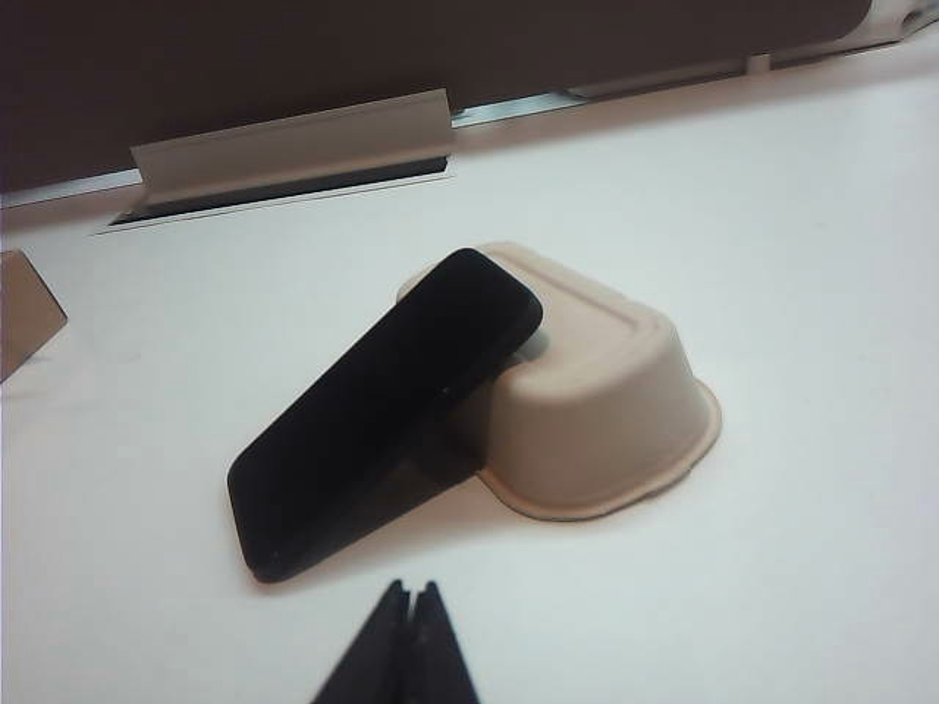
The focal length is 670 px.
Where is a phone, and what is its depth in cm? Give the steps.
Pixel: (382, 424)
Opposite edges: (244, 556), (523, 285)
Span in the image = √((523 − 244)² + (556 − 285)²) = 389 px
Actual span ≈ 16.4 cm
Distance = focal length × actual span ÷ span in the image = 670 × 16.4 ÷ 389 = 28.2 cm
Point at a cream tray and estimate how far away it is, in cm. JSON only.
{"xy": [602, 409], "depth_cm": 26.3}
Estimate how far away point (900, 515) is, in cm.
24.4
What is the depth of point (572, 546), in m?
0.26
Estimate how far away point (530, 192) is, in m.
0.56
